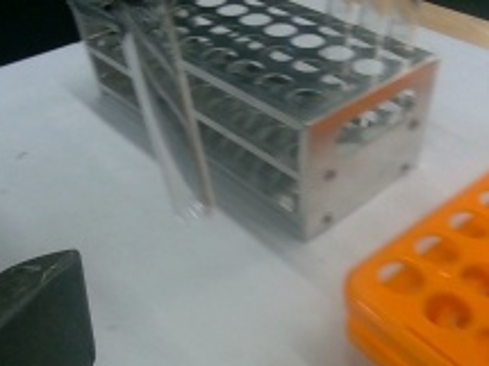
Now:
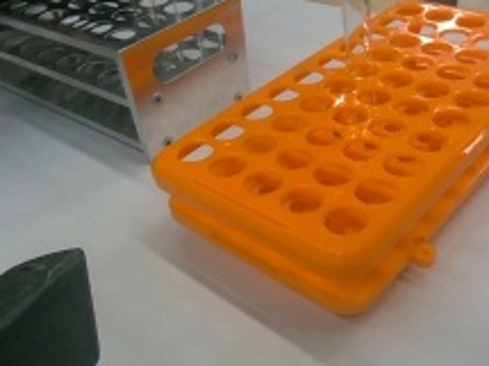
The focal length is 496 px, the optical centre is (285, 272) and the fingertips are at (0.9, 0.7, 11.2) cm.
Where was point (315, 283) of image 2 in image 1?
out of view
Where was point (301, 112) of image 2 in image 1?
out of view
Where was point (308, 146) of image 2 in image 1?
out of view
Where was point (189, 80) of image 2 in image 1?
[365, 152]
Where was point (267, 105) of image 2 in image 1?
[474, 212]
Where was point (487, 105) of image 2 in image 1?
out of view
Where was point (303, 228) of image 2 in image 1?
out of view
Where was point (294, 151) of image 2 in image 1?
out of view
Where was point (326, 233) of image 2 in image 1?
out of view
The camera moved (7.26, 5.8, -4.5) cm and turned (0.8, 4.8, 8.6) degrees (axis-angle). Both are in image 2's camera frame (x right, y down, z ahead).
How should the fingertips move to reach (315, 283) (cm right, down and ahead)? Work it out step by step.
Match in image 1: out of view, so can't triangulate
Depth ≈ 21.1 cm
Right of the camera = (x - centre x) · depth / focal length = (315 - 285) · 21.1 / 496 = 1.3 cm
Down from the camera = (y - centre y) · depth / focal length = (283 - 272) · 21.1 / 496 = 0.5 cm
Offset = (right, down, depth) - fingertips = (1.3, 0.5, 21.1) - (0.9, 0.7, 11.2) = (0.4, -0.2, 9.9) cm
Is that point where the fingertips would close? no
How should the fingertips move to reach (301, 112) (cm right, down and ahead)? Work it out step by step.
Match in image 1: out of view, so can't triangulate
Depth ≈ 25.9 cm
Right of the camera = (x - centre x) · depth / focal length = (301 - 285) · 25.9 / 496 = 0.8 cm
Down from the camera = (y - centre y) · depth / focal length = (112 - 272) · 25.9 / 496 = -8.4 cm
Offset = (right, down, depth) - fingertips = (0.8, -8.4, 25.9) - (0.9, 0.7, 11.2) = (-0.1, -9.1, 14.7) cm
Is that point where the fingertips would close? no
